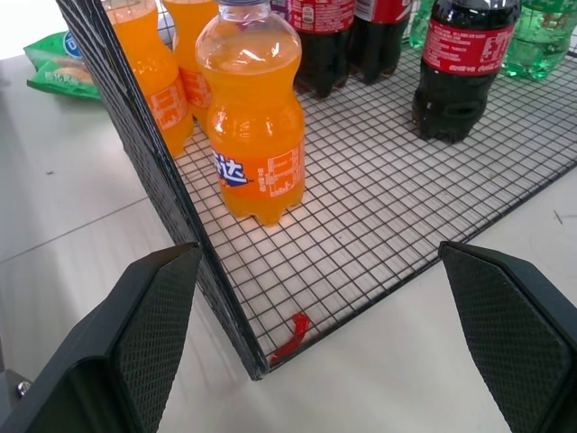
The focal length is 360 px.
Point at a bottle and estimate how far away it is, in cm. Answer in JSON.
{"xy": [247, 49], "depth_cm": 17.8}
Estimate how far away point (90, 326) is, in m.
0.06
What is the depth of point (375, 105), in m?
0.36
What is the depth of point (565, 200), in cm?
26.2
